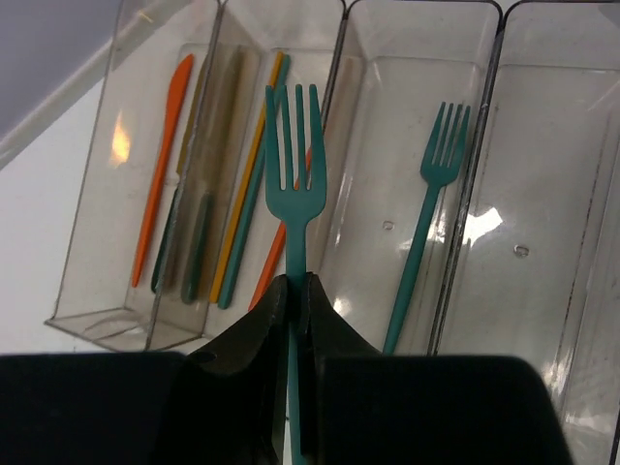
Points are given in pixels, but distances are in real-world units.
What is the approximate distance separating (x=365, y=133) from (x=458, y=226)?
3.42 inches

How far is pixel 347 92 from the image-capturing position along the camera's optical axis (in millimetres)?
262

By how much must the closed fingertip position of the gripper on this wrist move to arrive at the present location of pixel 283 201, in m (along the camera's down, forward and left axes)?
(-0.032, -0.010, 0.005)

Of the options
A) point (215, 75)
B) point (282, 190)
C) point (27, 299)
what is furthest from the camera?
point (27, 299)

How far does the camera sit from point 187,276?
10.82 inches

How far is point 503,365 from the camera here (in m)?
0.033

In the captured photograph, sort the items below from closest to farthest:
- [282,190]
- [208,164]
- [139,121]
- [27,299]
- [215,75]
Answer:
[282,190] → [215,75] → [208,164] → [139,121] → [27,299]

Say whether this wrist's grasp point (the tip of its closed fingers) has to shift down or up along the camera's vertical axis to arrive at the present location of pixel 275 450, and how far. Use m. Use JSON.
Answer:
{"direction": "down", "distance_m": 0.024}

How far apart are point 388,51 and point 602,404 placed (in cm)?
24.5

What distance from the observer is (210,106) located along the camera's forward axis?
0.258 m

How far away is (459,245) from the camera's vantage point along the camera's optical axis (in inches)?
9.14

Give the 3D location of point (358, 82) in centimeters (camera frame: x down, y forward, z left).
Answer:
(-10.5, 26.2, -3.2)

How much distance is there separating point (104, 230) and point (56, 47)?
186mm

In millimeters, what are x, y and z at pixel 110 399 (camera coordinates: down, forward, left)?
(14, 31, 17)

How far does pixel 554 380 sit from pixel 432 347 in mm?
68

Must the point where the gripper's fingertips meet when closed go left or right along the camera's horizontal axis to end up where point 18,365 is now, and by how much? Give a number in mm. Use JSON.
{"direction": "left", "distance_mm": 21}

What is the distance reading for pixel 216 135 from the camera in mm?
285

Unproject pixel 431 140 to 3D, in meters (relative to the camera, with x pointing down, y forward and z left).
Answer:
(-0.060, 0.242, -0.076)

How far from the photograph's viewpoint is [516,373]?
0.033 meters

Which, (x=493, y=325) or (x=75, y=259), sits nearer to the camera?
(x=493, y=325)

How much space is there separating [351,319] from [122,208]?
0.198 meters

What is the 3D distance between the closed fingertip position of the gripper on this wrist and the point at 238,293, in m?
0.139

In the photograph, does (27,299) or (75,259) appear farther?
(27,299)

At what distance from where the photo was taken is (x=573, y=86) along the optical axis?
0.733 ft

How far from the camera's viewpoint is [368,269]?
0.822ft

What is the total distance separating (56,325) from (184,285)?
0.082 m
